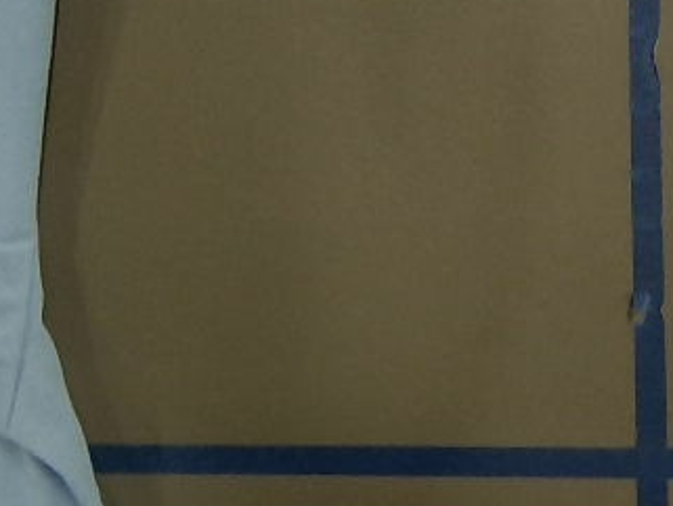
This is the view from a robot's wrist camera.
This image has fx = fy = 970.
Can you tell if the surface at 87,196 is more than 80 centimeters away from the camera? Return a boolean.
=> False
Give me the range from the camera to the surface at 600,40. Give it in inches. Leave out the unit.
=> 12.6
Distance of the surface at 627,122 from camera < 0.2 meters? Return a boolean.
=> False
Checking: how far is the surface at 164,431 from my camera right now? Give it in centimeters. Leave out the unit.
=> 33.0
